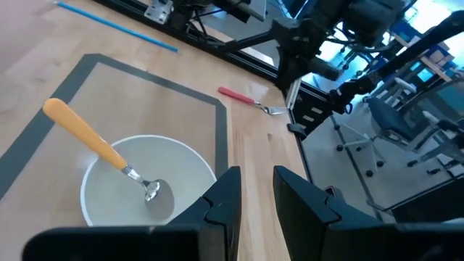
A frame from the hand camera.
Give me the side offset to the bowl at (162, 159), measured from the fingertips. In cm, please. Roughly 10.7cm left for the bowl at (162, 159).
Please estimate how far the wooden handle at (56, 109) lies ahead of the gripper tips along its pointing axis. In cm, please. About 11.2cm along the axis.
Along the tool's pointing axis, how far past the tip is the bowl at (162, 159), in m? The bowl at (162, 159) is 0.187m ahead.
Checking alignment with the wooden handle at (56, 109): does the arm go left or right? Pretty sure it's left.
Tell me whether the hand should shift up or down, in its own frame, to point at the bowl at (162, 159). It's down.
